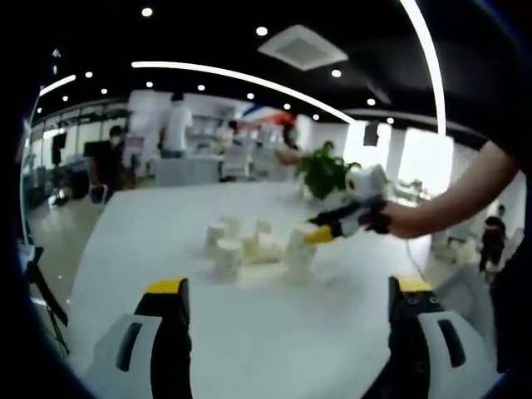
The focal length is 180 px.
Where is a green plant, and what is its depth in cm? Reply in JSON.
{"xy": [324, 170], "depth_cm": 80.0}
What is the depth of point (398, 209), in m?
0.278
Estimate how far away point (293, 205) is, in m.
0.901
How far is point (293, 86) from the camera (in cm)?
390.4
